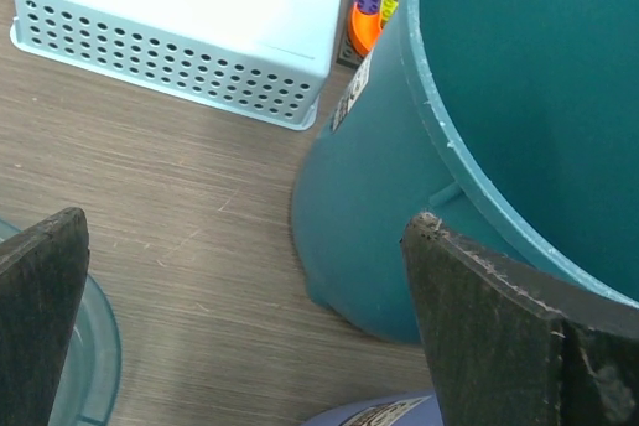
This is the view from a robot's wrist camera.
Forward gap along the tool axis between gripper tips and the teal plastic tub at <561, 110>? In cm, please. Format: JSON
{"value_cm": 19.8}
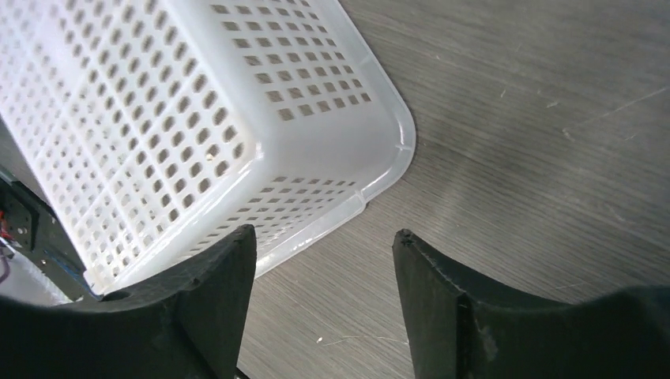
Forward gap along the tool axis between gripper tips and the white basket at <205, 116>? In cm, please. Format: JSON
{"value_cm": 5.0}
